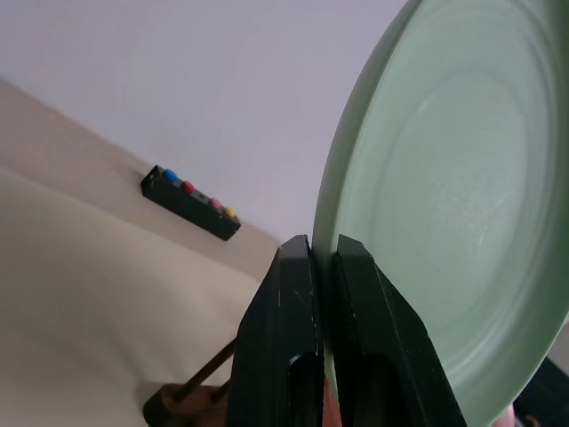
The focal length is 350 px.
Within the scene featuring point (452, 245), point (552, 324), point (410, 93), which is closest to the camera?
point (410, 93)

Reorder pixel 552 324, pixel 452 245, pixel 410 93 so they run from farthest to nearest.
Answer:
pixel 552 324, pixel 452 245, pixel 410 93

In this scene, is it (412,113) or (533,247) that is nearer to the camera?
(412,113)

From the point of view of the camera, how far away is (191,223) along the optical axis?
21.52 inches

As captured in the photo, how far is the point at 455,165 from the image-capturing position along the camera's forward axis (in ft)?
0.44

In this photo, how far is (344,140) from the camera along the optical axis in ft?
0.26

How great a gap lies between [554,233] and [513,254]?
30 mm

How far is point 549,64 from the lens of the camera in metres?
0.15

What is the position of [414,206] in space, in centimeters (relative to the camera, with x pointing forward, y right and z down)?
(12.4, 4.6, -0.3)

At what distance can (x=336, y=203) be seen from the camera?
3.12 inches

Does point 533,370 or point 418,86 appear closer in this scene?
point 418,86

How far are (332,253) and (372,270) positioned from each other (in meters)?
0.01

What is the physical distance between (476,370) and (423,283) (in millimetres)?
69

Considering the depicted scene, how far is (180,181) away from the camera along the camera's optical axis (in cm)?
51.7

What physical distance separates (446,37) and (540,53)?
6.8cm

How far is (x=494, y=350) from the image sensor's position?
17.4cm

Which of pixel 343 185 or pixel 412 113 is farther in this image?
pixel 412 113

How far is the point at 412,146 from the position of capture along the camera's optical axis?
0.388 feet

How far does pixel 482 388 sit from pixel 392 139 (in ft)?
0.44

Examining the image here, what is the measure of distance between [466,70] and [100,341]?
0.27 m

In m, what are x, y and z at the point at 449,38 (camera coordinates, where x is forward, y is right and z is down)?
(0.114, 0.054, -0.058)

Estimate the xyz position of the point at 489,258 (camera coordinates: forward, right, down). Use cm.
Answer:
(16.7, 9.8, 2.0)

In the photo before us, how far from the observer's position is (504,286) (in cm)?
17.9
